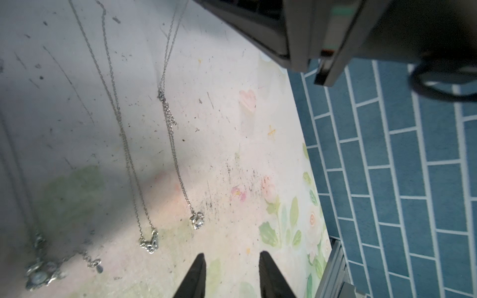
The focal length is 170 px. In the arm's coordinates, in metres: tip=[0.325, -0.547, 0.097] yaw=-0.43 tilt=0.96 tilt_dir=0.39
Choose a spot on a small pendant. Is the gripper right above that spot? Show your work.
Small pendant: at (197, 217)
Spot straight below the gripper: (172, 231)
Offset right in the image ≈ 0.026 m
Offset up in the image ≈ 0.009 m
Image right, in the arm's axes = (cos(yaw), sin(yaw)) = (cos(-0.43), sin(-0.43)) = (0.909, -0.417)
Image up, in the arm's axes = (-sin(yaw), cos(yaw)) = (0.417, 0.909)
Move = offset right · image right + offset up · image up = 0.026 · (0.909, -0.417) + 0.009 · (0.417, 0.909) = (0.027, -0.003) m
Goal = tip + move = (0.325, -0.547) + (0.027, -0.003) = (0.352, -0.550) m
Length of the move = √(0.027² + (-0.003)²) = 0.027 m
Lined up (within 0.02 m)? 0.027 ≥ 0.02, so no
